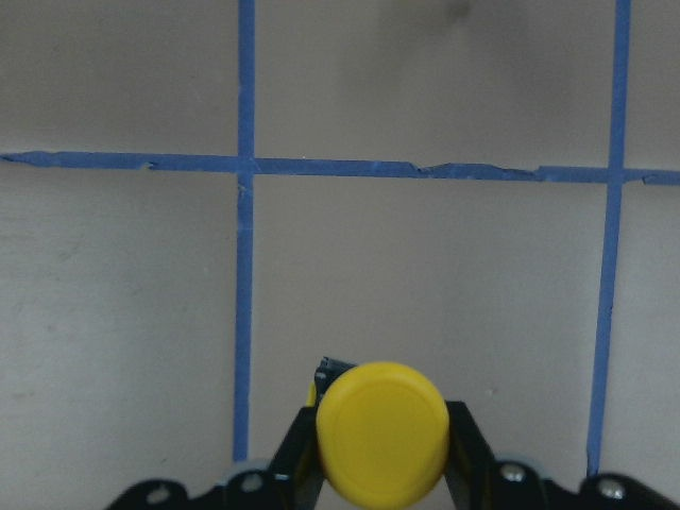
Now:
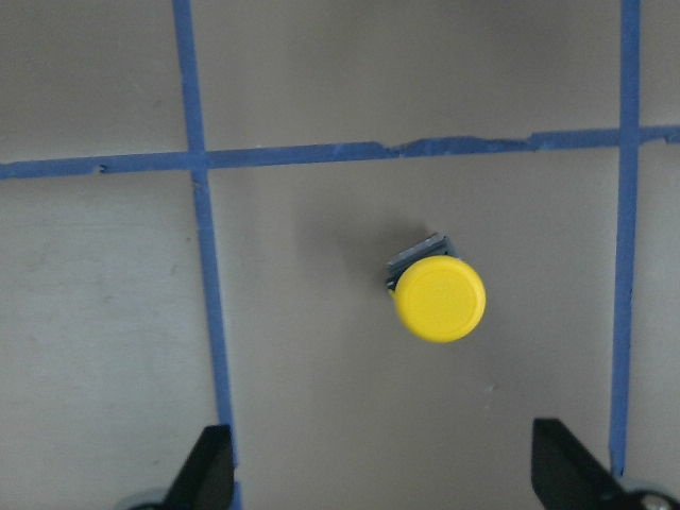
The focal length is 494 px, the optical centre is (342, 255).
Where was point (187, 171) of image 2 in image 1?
[234, 174]
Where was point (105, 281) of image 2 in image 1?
[138, 273]
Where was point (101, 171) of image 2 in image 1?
[150, 167]
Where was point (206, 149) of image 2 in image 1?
[255, 155]
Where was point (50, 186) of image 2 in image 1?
[93, 177]
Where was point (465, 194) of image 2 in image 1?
[482, 215]
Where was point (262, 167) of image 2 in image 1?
[305, 177]
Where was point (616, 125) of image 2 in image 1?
[606, 165]
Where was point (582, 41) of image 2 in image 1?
[581, 98]
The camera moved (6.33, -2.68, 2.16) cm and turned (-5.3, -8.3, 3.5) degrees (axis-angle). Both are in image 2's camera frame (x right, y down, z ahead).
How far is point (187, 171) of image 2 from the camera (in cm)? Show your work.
Same point in image 1: (234, 174)
Lens distortion: small
Corrected for the turn = (234, 174) rotated by (5.3, 8.3, -3.5) degrees = (300, 133)
Shift in x = 300 - 187 = 113 px
Pixels from centre = 300 - 342 = -42 px
Depth = (focal length × move right - pixels from centre × move ahead) / shift = (494 × 6.33 - (-42) × 2.16) / 113 = (3127.02 - (-90.72)) / 113 = 3217.74 / 113 = 28.5 cm
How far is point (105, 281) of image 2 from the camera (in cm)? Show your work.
Same point in image 1: (138, 273)
Lens distortion: small
Corrected for the turn = (138, 273) rotated by (5.3, 8.3, -3.5) degrees = (218, 237)
Shift in x = 218 - 105 = 113 px
Pixels from centre = 218 - 342 = -124 px
Depth = (focal length × move right - pixels from centre × move ahead) / shift = (494 × 6.33 - (-124) × 2.16) / 113 = (3127.02 - (-267.84)) / 113 = 3394.86 / 113 = 30.0 cm
